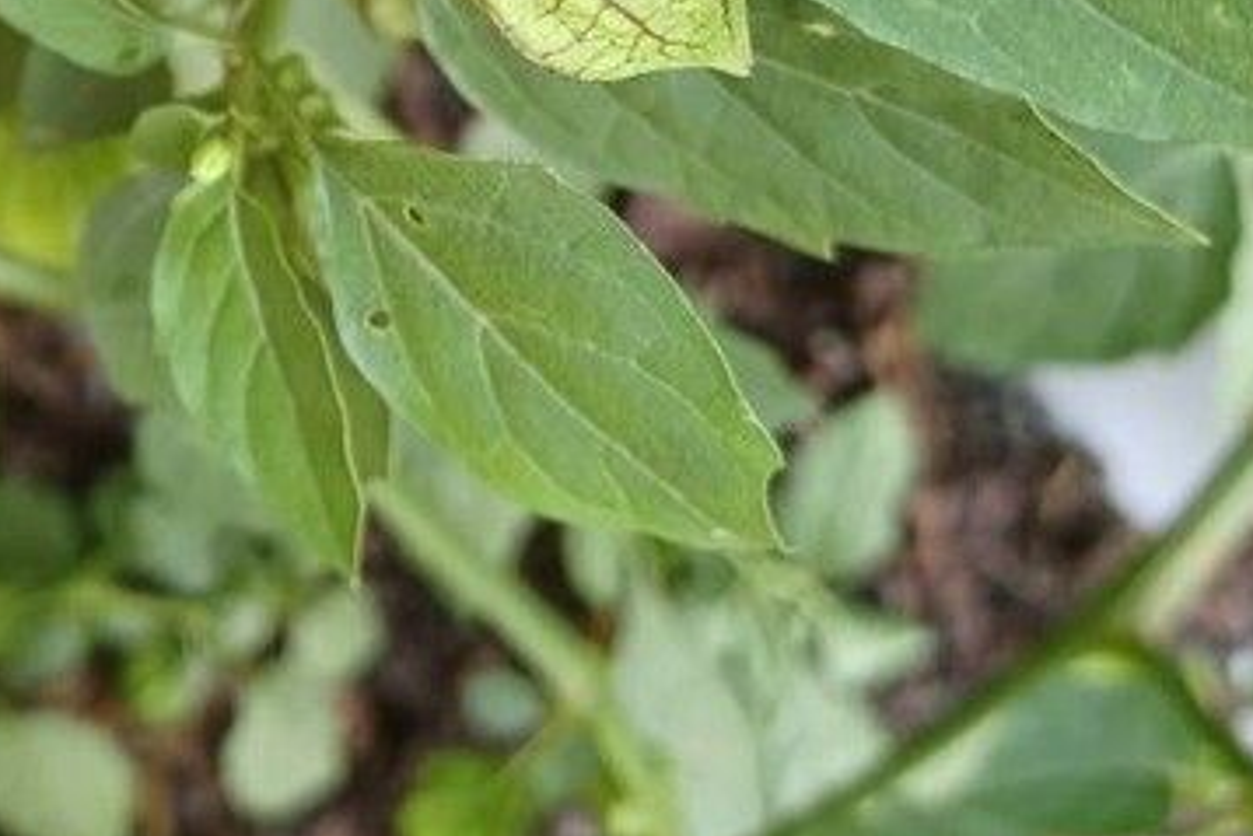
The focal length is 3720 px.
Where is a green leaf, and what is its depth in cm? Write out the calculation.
Pixel: (806, 141)
Edges: (435, 57), (1170, 225)
Span in the image = sqrt((1170 - 435)^2 + (225 - 57)^2) = 754 px
Actual span ≈ 5.5 cm
Depth = focal length * actual span / span in the image = 3720 * 5.5 / 754 = 27.1 cm
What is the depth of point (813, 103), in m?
0.272
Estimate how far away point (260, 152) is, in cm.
28.6
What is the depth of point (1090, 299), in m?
0.364
